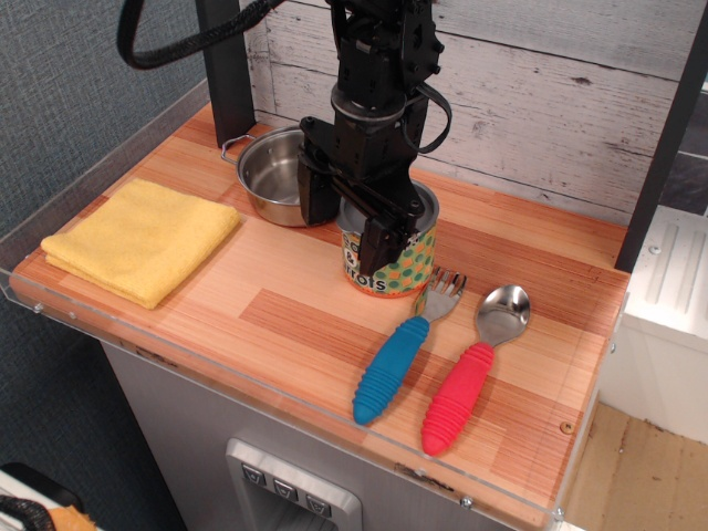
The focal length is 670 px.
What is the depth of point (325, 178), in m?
0.41
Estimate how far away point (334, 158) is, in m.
0.39
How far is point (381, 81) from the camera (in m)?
0.33
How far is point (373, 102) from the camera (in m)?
0.34
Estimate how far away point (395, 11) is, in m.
0.30
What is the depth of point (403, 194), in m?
0.37
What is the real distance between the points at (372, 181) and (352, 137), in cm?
2.8
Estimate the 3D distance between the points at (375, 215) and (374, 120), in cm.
6.7
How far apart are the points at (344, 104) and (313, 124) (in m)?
0.07
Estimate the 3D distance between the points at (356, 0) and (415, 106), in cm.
9.9
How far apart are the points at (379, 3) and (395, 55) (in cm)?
4.2
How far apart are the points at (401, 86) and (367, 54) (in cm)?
2.5
